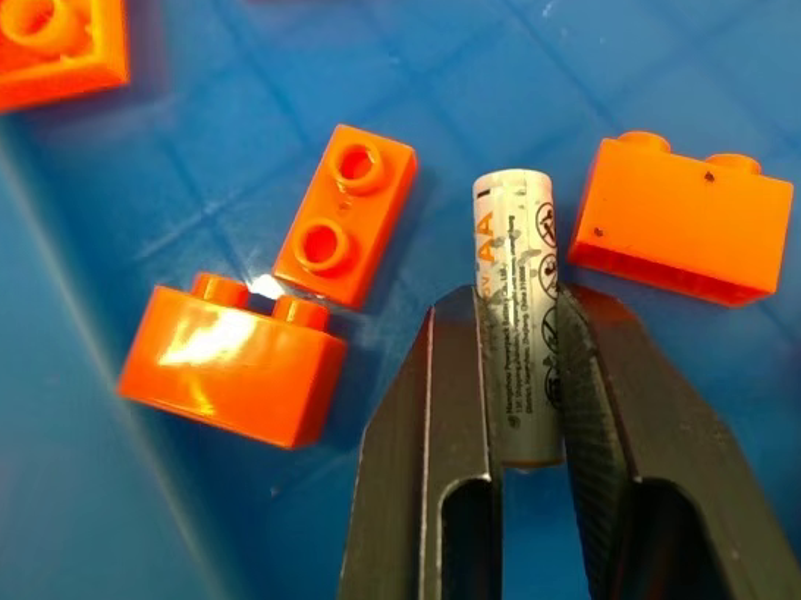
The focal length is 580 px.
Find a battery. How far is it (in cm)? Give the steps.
Location: (517, 316)
Opposite edges: (513, 169), (522, 465)
Span in the image = sqrt((522 - 513)^2 + (465 - 169)^2) = 296 px
Actual span: about 4.8 cm
Distance = focal length * actual span / span in the image = 580 * 4.8 / 296 = 9.4 cm
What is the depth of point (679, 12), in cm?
12.4
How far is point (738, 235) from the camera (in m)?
0.10
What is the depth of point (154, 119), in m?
0.12
